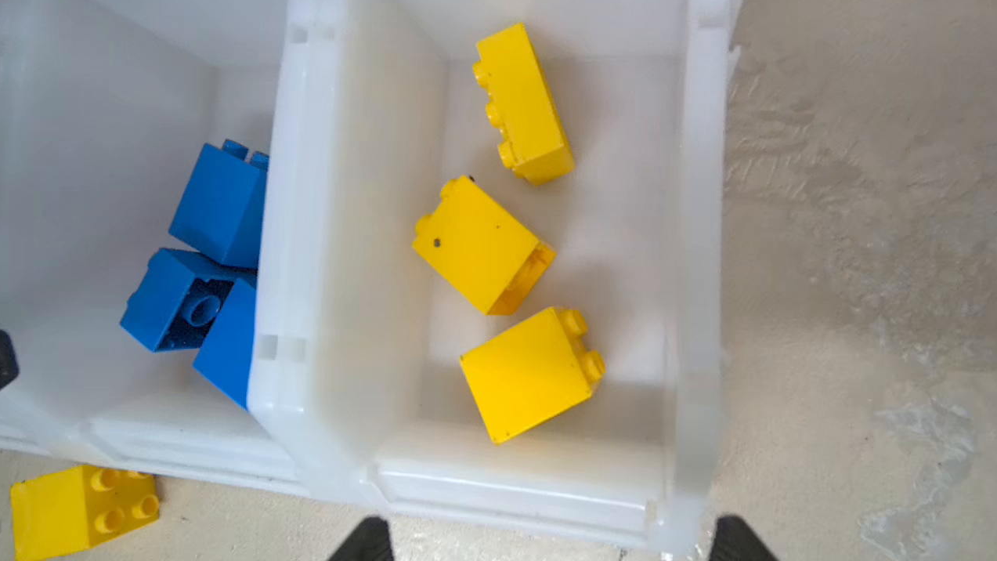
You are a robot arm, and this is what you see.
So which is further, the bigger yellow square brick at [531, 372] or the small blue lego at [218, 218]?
The small blue lego.

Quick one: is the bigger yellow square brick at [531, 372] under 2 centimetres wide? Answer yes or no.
No.

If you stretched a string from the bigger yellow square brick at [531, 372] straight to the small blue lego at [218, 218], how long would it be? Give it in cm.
Approximately 14.0 centimetres.

